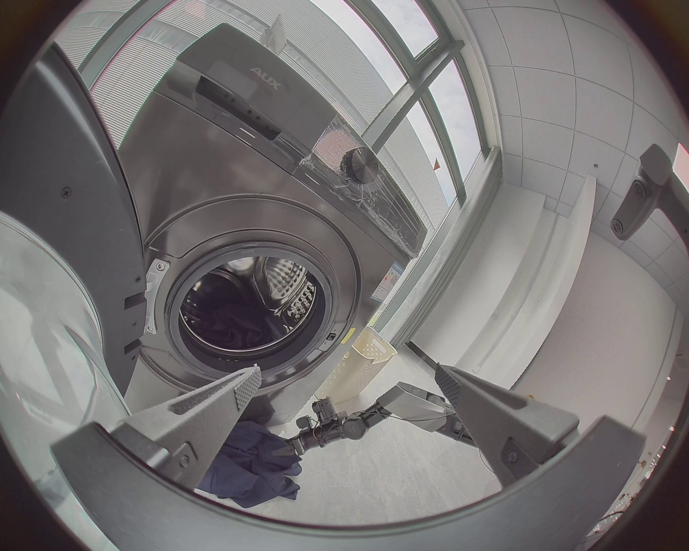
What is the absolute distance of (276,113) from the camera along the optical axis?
0.169m

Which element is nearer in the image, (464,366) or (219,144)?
(219,144)

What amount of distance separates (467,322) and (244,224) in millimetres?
2523

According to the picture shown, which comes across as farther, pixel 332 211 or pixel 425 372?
pixel 425 372

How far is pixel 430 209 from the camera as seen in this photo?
1.790m

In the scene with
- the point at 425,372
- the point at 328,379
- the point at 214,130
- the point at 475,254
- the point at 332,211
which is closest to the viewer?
the point at 214,130

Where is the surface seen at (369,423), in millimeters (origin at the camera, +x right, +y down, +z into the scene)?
(54, 316, 330)

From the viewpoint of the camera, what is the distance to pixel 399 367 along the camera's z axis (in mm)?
1572

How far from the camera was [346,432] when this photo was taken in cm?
32.8

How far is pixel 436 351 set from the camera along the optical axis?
2.152m

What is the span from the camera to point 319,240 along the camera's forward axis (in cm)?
30.9

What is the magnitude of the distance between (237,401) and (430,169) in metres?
1.959

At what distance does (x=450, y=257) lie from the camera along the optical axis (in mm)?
1908

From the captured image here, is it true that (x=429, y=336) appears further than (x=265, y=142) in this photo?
Yes

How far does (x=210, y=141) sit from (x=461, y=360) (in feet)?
9.062

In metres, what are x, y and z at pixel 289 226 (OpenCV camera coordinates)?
(-0.082, -0.072, 0.270)

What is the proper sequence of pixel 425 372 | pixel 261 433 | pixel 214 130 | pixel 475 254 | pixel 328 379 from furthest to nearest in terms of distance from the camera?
pixel 475 254
pixel 425 372
pixel 328 379
pixel 261 433
pixel 214 130

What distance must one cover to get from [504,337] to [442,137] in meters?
2.313

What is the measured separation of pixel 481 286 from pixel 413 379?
1.439 m

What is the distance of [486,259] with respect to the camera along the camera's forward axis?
2.017m

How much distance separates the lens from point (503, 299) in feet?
6.077

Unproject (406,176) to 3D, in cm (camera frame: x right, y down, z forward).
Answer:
(52.1, -81.9, 139.5)

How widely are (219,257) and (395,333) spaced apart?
2.040 metres
